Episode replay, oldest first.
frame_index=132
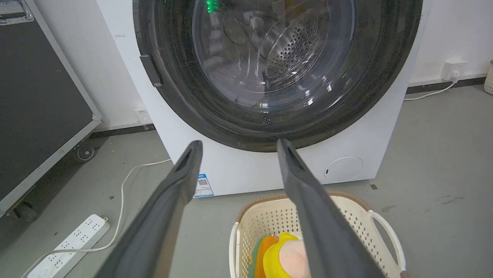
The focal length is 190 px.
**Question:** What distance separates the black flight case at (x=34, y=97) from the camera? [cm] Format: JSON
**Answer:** {"result_cm": 72.3}

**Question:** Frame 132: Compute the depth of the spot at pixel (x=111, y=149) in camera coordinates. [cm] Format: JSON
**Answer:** {"result_cm": 107.7}

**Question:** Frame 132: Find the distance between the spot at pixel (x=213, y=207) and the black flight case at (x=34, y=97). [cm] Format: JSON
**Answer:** {"result_cm": 85.3}

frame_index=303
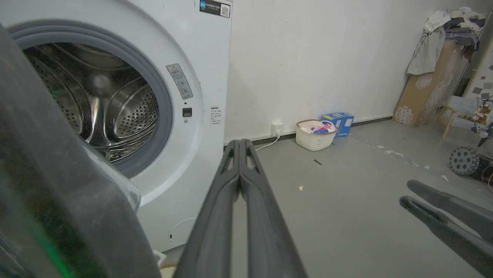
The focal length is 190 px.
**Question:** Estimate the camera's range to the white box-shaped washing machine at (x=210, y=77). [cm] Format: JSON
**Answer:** {"result_cm": 42.2}

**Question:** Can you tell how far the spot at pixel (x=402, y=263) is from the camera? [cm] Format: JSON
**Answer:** {"result_cm": 67.5}

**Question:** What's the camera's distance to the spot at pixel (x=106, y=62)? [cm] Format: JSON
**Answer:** {"result_cm": 54.3}

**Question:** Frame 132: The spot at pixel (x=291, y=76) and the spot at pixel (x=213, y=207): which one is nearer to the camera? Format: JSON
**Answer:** {"result": "spot at pixel (x=291, y=76)"}

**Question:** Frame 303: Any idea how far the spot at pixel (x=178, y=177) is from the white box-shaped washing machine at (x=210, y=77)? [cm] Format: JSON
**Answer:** {"result_cm": 26.7}

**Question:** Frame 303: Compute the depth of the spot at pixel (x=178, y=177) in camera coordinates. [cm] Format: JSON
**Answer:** {"result_cm": 49.3}

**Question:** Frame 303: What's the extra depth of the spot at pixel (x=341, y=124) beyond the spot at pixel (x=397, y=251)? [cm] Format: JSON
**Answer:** {"result_cm": 87.9}

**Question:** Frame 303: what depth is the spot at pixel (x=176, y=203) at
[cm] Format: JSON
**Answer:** {"result_cm": 52.2}

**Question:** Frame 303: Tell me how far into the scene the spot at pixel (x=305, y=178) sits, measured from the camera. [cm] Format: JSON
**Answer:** {"result_cm": 111.1}

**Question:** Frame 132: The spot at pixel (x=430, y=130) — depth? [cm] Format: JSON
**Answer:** {"result_cm": 75.7}

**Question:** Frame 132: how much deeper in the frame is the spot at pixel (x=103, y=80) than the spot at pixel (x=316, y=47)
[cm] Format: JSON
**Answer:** {"result_cm": 57.7}

